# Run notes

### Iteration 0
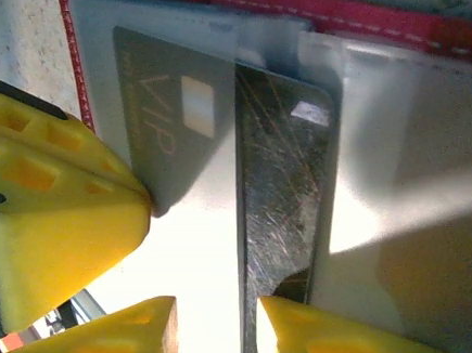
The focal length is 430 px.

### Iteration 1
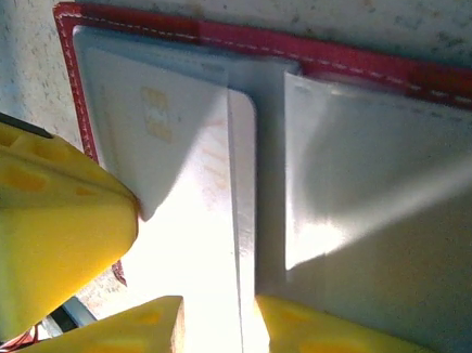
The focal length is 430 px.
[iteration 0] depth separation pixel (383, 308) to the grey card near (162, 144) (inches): 0.9
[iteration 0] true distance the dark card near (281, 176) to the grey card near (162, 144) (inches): 1.4
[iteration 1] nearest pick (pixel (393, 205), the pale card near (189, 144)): pixel (393, 205)
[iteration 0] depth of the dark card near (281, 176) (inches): 3.0
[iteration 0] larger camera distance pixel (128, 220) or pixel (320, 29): pixel (128, 220)
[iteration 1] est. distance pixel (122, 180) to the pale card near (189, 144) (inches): 1.5
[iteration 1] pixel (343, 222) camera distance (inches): 2.8
